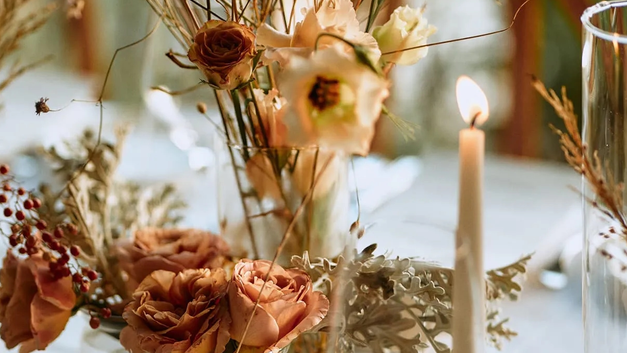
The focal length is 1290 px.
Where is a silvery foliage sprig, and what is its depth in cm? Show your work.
Position in the image: (405, 309)
Endpoints: (293, 265), (515, 333)
Size in the image = √((515 − 293)² + (333 − 265)²) = 232 px
Physical size ≈ 12.4 cm
Distance from the camera = focal length × physical size ÷ size in the image = 1290 × 12.4 ÷ 232 = 68.9 cm
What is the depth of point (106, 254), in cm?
82.7
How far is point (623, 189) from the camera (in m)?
0.668
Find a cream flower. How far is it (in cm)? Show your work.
Position in the image: (316, 26)
Endpoints: (258, 44), (358, 23)
Size in the image = √((358 − 258)² + (44 − 23)²) = 102 px
Physical size ≈ 5.3 cm
Distance from the camera = focal length × physical size ÷ size in the image = 1290 × 5.3 ÷ 102 = 67.0 cm
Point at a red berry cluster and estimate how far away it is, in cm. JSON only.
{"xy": [32, 227], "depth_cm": 79.8}
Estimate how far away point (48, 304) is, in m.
0.754
